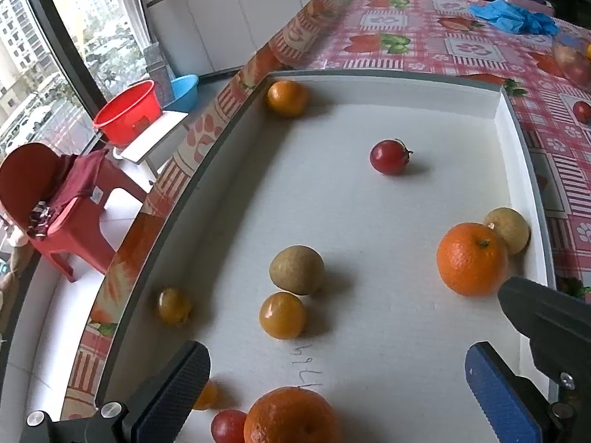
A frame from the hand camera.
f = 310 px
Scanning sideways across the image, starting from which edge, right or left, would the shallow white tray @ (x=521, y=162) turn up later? left
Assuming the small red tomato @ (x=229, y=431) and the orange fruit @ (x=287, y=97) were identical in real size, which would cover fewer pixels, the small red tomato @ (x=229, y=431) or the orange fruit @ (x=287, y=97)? the orange fruit
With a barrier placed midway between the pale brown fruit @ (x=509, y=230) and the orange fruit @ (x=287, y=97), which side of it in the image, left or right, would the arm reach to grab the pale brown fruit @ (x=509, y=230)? right
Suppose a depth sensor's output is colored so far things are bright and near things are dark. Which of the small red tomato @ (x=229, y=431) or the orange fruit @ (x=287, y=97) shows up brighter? the orange fruit
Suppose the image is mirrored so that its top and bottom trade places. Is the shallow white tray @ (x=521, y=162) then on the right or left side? right
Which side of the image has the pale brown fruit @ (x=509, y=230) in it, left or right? right
